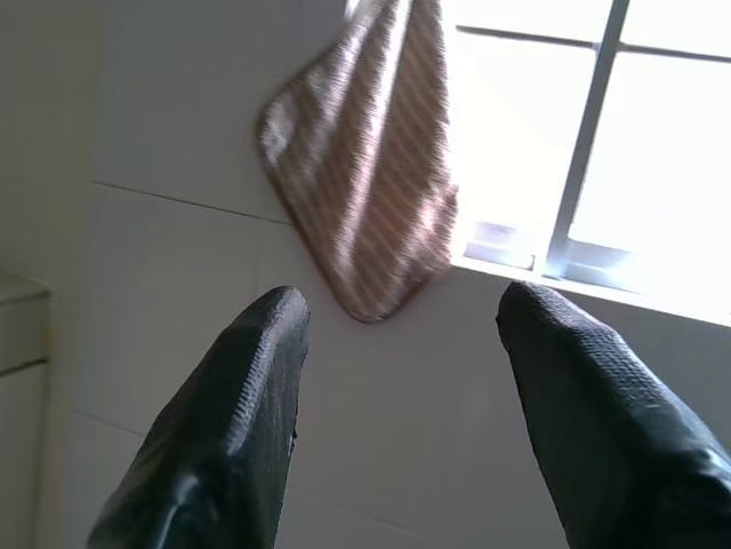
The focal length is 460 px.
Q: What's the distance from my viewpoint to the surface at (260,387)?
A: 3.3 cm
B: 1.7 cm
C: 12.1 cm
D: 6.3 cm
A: D
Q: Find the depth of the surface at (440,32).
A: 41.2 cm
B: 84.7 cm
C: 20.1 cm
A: A
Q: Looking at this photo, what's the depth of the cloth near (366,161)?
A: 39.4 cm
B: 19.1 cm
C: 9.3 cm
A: A
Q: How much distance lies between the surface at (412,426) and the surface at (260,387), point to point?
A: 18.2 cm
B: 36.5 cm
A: B
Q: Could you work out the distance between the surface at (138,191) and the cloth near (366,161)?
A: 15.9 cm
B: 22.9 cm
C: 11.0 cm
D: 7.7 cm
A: B
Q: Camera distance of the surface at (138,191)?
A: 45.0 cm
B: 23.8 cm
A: A
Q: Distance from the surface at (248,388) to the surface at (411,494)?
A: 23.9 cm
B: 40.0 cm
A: B
